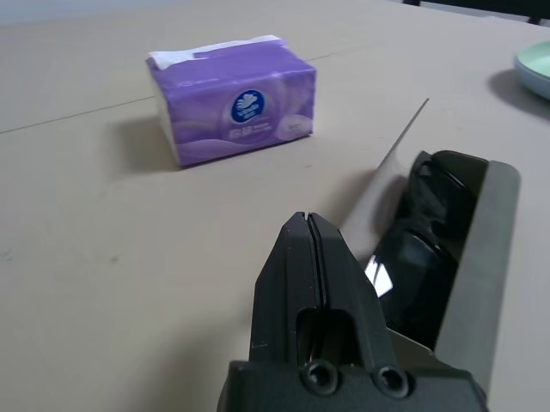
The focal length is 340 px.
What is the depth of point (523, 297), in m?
0.173
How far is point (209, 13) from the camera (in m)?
0.719
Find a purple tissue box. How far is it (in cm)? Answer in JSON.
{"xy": [232, 98], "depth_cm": 24.7}
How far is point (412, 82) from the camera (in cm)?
39.9
